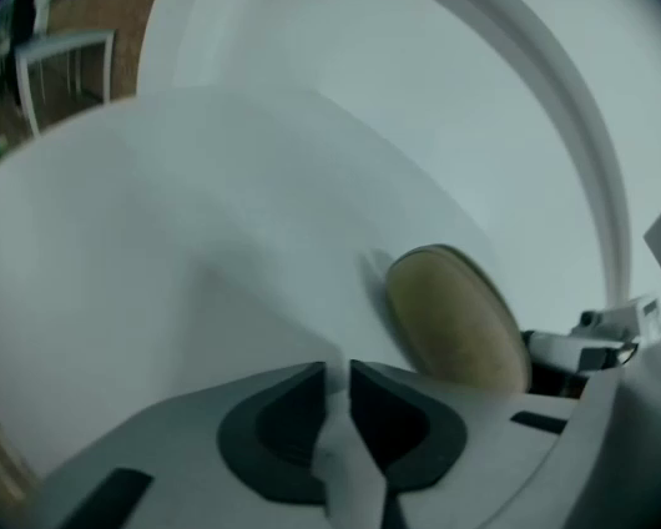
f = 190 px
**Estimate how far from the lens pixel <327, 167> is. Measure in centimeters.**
28.3 cm

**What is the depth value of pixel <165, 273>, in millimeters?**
97 mm

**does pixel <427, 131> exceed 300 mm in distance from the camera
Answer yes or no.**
yes

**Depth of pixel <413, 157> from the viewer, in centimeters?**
71.4 cm

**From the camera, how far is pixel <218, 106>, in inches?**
8.9 in

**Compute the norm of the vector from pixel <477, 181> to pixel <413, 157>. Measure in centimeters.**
31.2 cm

